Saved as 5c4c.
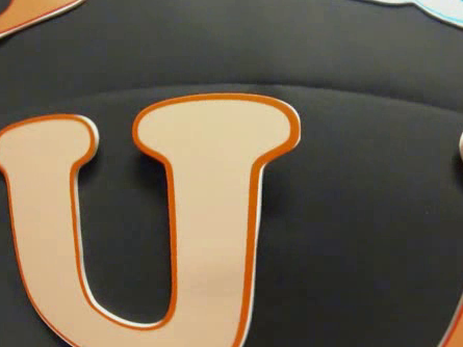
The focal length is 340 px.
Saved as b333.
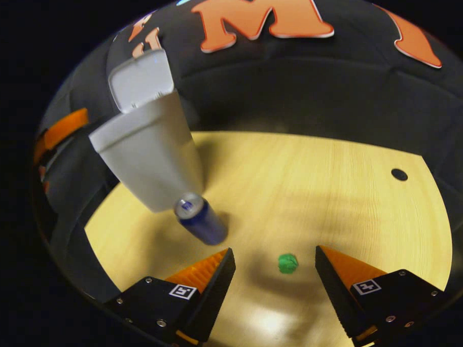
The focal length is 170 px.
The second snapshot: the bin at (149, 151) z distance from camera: 10 inches.
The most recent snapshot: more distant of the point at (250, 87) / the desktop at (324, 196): The point at (250, 87).
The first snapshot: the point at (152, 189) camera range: 12 inches.
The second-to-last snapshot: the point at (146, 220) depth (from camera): 12 inches.
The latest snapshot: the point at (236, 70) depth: 14 inches.
